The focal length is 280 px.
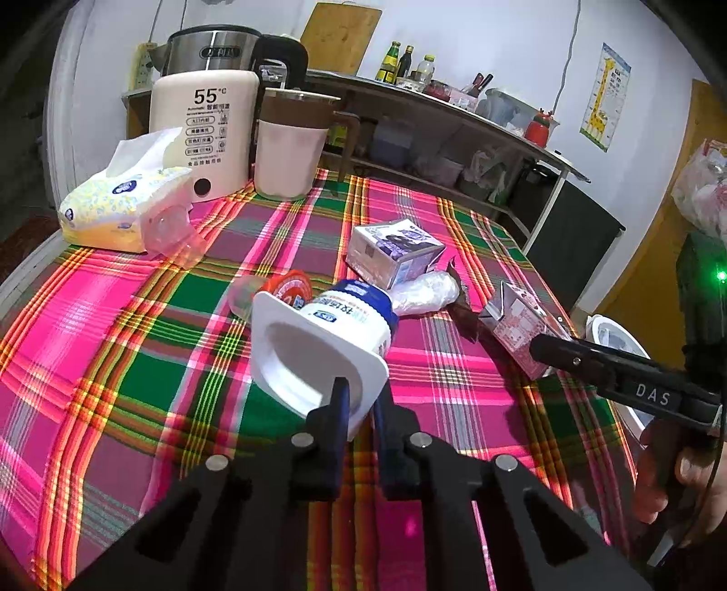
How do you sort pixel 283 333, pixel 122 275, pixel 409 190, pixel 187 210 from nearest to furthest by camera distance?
pixel 283 333 → pixel 122 275 → pixel 187 210 → pixel 409 190

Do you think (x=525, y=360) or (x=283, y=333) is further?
(x=525, y=360)

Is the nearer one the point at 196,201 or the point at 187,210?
the point at 187,210

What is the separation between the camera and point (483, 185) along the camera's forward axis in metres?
1.030

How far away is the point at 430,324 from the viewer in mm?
208

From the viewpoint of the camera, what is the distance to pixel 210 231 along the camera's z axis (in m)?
0.225

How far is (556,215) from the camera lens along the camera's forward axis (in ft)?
3.425

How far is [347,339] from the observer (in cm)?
10.2

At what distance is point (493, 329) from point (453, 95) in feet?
3.828

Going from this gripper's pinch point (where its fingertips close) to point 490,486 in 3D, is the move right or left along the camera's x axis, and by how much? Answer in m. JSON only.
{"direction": "right", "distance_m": 0.037}

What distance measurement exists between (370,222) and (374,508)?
11.22 inches

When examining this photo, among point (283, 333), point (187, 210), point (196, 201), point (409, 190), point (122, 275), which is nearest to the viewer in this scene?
point (283, 333)

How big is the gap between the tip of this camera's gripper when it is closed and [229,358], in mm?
75

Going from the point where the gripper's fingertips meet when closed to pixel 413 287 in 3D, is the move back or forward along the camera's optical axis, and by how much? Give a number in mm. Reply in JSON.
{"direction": "forward", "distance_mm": 69}

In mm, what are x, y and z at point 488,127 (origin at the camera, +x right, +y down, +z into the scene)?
(429, -611, 706)

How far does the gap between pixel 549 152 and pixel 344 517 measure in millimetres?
1047

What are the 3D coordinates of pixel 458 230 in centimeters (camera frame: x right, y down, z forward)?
(14.1, -11.6, 36.9)

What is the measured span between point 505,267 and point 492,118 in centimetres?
91.1

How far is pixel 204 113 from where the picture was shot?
0.201 metres

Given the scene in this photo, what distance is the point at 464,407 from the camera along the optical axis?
15.9 centimetres

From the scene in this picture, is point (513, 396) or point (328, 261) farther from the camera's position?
point (328, 261)

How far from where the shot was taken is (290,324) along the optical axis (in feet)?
0.358

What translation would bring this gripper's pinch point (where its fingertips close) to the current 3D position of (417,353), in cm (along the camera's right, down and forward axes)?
(3.9, -0.7, 5.2)

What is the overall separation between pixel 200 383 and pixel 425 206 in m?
0.385

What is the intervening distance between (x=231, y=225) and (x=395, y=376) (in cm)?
20.4

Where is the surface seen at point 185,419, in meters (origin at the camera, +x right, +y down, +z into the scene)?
(-0.085, 0.052, 0.111)

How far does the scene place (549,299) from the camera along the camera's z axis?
11.77 inches
